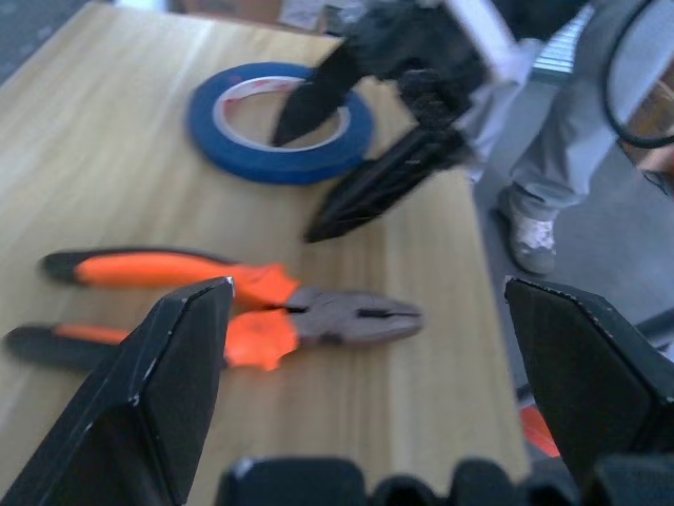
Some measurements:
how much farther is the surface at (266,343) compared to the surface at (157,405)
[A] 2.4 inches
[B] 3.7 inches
B
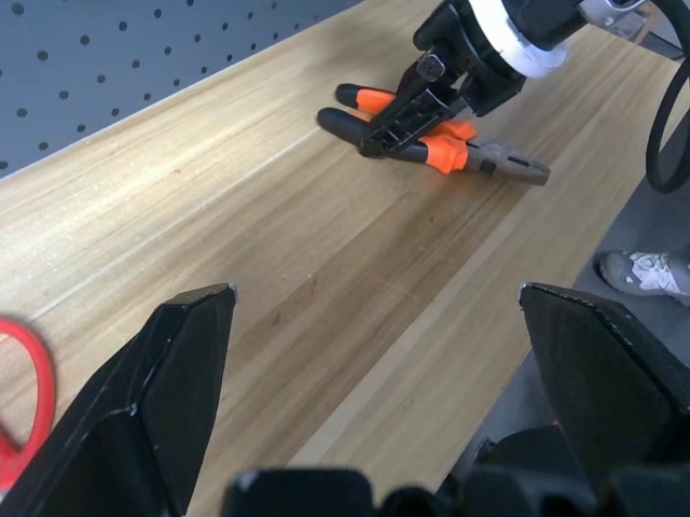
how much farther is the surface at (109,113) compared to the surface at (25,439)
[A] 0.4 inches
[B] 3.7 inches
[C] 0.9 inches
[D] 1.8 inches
B
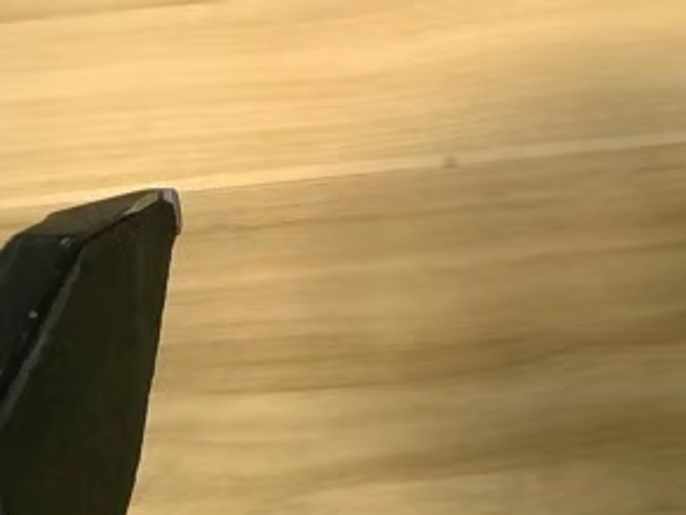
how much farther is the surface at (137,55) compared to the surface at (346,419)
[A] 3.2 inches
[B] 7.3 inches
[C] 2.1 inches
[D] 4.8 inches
C
